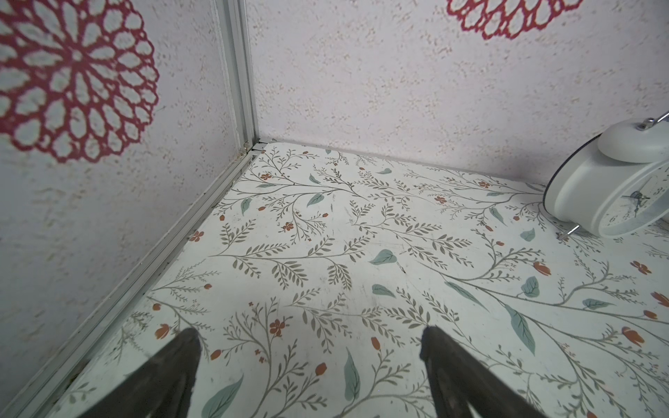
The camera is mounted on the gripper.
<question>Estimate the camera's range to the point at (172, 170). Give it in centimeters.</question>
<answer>Roughly 32.6 cm from the viewpoint.</answer>
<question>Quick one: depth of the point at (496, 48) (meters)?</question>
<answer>0.313 m or so.</answer>
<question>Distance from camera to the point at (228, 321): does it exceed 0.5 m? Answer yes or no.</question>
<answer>No.</answer>
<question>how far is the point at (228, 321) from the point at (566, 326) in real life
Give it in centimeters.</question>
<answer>Around 29.2 cm, point to point.</answer>
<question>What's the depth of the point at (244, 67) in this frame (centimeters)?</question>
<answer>Estimated at 40.0 cm.</answer>
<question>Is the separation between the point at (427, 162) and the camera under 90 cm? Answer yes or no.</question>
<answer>Yes.</answer>
